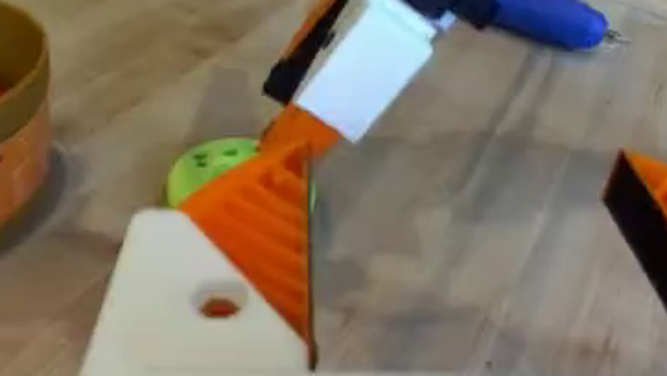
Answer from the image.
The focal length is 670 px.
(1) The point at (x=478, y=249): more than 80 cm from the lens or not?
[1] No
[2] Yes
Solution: 1
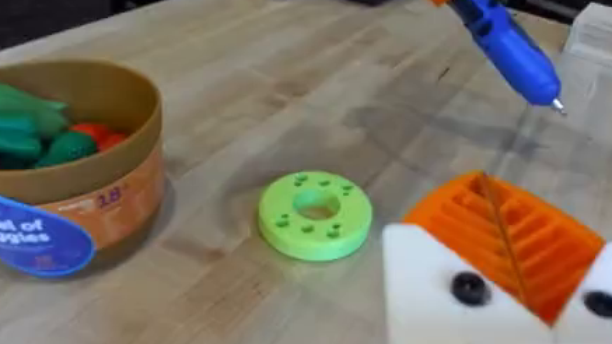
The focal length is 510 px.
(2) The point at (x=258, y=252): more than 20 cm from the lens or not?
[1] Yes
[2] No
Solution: 1
